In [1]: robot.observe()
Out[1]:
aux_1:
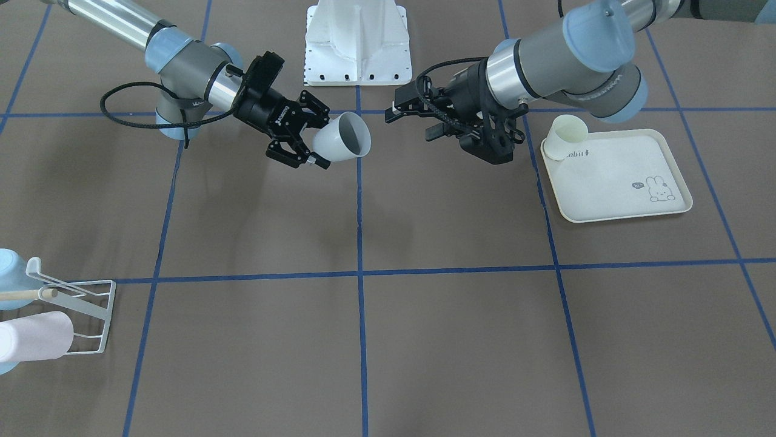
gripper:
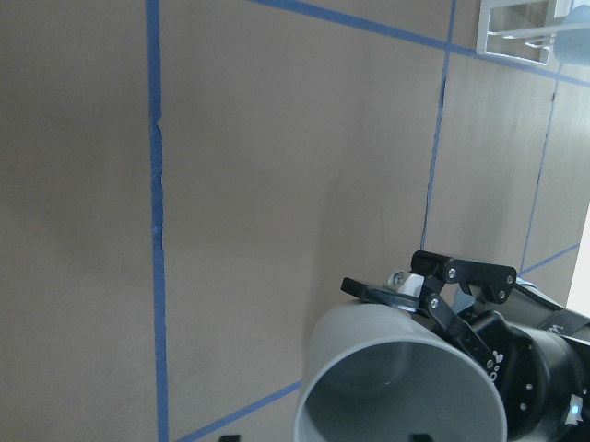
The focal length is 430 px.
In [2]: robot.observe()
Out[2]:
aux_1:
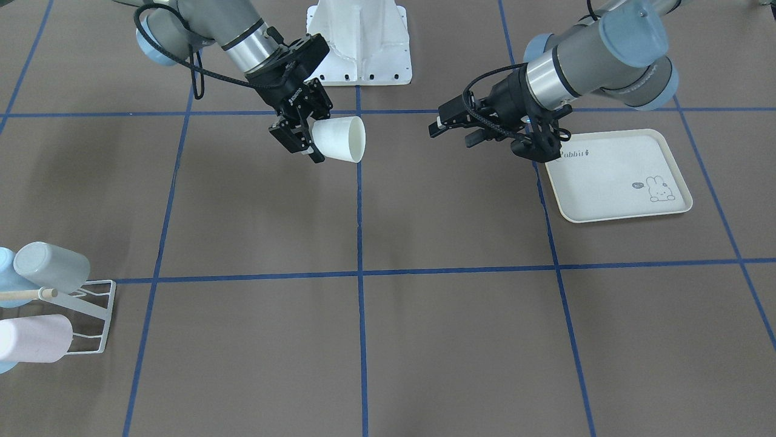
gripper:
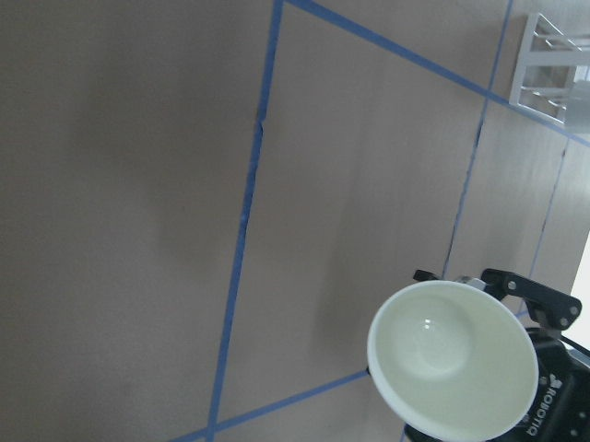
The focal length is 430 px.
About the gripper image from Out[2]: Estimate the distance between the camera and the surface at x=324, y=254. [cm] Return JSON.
{"value_cm": 43.4}
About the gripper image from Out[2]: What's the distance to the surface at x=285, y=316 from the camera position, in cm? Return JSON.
{"value_cm": 41.8}
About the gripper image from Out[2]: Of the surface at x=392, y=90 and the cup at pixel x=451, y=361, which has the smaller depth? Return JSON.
{"value": "cup at pixel x=451, y=361"}
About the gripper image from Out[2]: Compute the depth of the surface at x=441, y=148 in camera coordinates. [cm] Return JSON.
{"value_cm": 51.8}
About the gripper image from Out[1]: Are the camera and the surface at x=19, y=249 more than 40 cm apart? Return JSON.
{"value": false}
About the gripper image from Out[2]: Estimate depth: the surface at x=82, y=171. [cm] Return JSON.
{"value_cm": 27.6}
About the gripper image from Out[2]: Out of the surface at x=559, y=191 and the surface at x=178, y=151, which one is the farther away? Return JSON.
{"value": "surface at x=559, y=191"}
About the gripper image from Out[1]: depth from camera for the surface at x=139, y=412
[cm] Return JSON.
{"value_cm": 37.2}
